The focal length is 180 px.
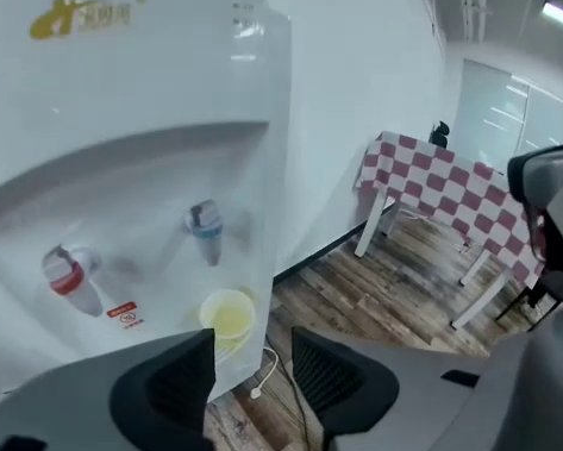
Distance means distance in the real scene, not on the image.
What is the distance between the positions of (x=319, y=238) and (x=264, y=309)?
0.717 metres

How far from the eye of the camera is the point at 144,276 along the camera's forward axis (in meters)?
0.135

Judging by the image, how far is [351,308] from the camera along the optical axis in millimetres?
791

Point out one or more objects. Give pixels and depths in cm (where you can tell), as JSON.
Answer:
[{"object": "blue tap", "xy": [205, 224], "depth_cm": 11.9}, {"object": "red tap", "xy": [66, 281]}, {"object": "cup", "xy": [229, 315]}]

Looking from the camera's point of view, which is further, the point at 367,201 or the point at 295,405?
the point at 367,201

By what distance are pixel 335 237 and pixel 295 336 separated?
1062mm

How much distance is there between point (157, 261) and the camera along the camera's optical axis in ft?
0.457

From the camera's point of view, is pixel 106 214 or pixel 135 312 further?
pixel 135 312

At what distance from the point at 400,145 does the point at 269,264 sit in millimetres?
864

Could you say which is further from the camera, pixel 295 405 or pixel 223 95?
pixel 295 405

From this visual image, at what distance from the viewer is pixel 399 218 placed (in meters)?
1.658

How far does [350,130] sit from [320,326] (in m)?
0.819

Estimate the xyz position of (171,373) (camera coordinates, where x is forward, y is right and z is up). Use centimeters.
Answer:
(4.4, -3.8, -5.3)

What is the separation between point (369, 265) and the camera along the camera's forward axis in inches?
41.92

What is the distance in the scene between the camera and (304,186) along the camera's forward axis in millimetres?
661

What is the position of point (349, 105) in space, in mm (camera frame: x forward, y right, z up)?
(618, 266, 453)

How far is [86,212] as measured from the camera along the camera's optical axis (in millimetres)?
75

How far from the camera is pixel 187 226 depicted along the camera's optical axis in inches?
5.74
